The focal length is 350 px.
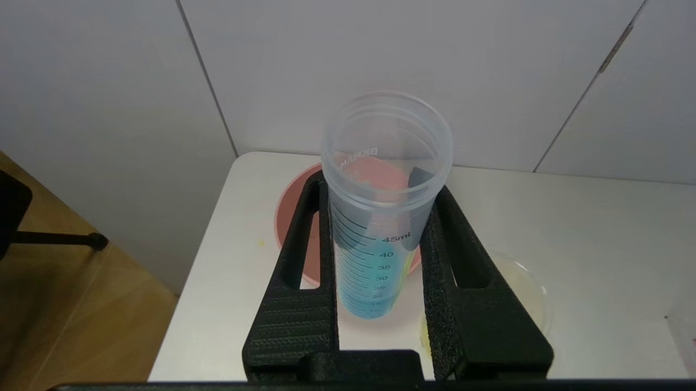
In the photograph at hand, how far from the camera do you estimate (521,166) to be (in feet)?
1.484

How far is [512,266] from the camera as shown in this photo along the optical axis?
1.273 ft

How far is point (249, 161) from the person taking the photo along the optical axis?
480mm

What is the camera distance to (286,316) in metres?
0.073

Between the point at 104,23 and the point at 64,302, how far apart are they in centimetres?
116.4

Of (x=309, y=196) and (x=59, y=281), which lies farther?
(x=59, y=281)

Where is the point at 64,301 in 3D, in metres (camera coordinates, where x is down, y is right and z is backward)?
(0.355, -0.917, -1.136)

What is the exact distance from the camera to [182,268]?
3.089 ft

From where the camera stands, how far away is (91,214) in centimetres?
73.4

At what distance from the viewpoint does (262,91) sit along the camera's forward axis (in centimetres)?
39.9

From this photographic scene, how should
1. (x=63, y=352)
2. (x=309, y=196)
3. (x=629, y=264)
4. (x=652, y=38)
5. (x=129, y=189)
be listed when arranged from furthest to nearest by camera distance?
(x=63, y=352), (x=129, y=189), (x=629, y=264), (x=652, y=38), (x=309, y=196)

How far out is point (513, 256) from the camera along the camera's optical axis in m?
0.395

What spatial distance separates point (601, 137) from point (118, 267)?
137.4cm

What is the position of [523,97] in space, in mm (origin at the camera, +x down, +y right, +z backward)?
(-100, 187, -364)

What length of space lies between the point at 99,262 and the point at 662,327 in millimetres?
1461

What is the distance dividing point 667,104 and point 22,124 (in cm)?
81.0

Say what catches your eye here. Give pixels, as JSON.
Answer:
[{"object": "graduated tube", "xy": [375, 260]}]

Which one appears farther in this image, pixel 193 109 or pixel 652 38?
pixel 193 109
